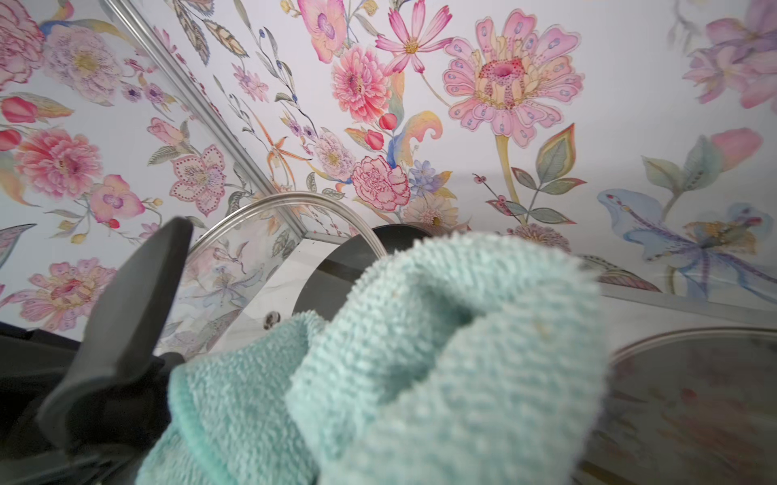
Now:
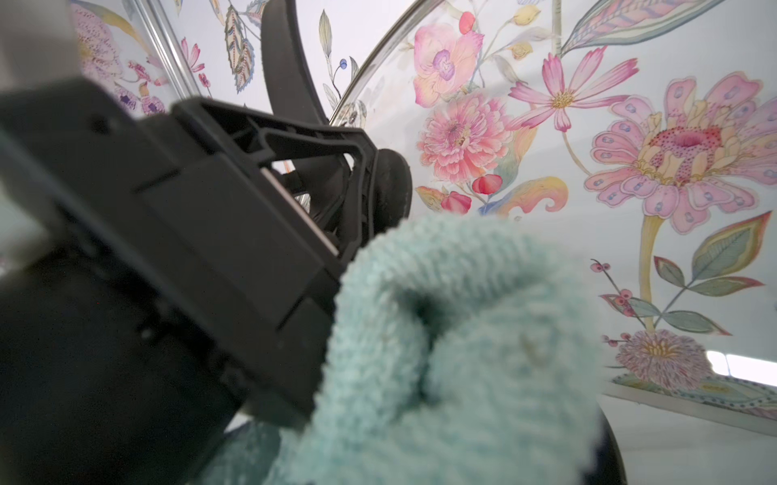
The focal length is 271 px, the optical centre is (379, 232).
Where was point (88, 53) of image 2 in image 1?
[95, 63]
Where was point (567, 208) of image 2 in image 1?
[444, 135]
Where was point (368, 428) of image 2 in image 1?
moved
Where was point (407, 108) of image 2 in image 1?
[316, 65]
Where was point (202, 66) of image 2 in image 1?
[174, 47]
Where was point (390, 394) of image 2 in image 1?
moved
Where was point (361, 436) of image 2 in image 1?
moved
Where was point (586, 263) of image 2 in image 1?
[470, 177]
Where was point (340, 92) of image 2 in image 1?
[269, 57]
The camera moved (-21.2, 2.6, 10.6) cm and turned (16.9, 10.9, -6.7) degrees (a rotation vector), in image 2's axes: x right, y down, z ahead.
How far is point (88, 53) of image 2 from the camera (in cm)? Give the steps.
Same point in image 1: (95, 63)
Lens distortion: small, but non-square pixels can throw off triangulation
Depth ≈ 43.9 cm
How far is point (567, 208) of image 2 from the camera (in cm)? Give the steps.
Same point in image 1: (444, 135)
Lens distortion: small
Corrected for the turn = (444, 135) rotated by (-16.9, -10.9, 6.7) degrees = (394, 225)
Disparity in x = 394 - 567 = -173 px
Pixels from centre = 394 - 379 = 15 px
Depth = (focal length * move right - pixels from centre * move ahead) / disparity = (271 * (-21.2) - 15 * 10.6) / (-173) = (-5745.2 - 159) / (-173) = -5904.2 / (-173) = 34.1 cm
